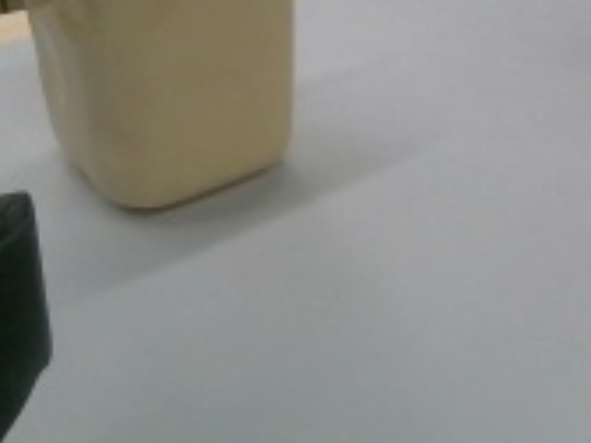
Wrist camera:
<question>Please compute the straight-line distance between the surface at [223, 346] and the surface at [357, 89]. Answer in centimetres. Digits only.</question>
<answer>18.0</answer>
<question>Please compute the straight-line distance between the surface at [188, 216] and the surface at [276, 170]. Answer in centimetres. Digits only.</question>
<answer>4.6</answer>
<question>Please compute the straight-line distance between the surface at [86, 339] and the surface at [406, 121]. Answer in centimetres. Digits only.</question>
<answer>18.0</answer>
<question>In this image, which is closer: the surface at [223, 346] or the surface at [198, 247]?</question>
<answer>surface at [223, 346]</answer>
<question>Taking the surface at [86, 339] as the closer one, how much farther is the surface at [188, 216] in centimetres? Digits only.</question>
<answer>5.0</answer>
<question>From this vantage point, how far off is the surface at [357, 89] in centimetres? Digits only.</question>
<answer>37.9</answer>
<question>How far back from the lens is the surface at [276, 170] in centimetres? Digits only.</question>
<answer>32.2</answer>
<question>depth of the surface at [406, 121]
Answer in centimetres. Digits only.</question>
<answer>35.3</answer>
